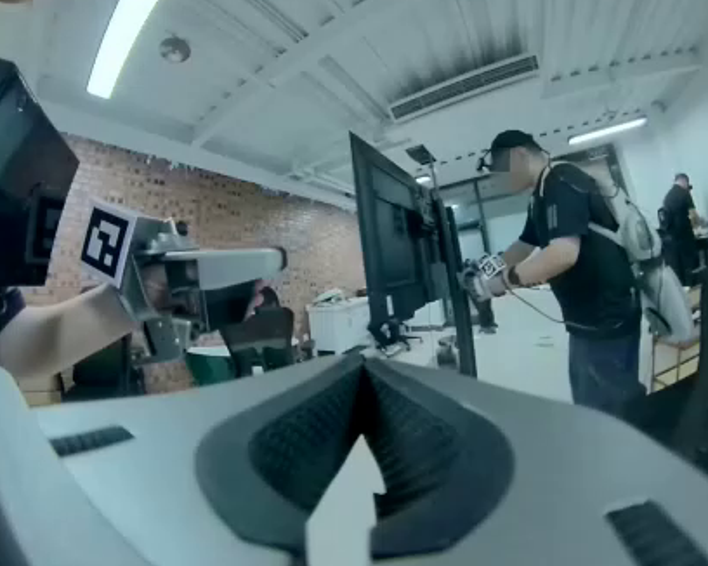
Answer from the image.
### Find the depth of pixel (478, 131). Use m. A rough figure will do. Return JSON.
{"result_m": 3.04}

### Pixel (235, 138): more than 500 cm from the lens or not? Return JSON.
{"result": false}

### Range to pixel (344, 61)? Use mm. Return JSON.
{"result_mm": 1741}

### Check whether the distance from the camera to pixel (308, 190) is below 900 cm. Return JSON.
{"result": true}

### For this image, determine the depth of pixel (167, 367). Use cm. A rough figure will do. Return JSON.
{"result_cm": 222}

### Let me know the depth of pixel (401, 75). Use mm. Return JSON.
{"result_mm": 1955}

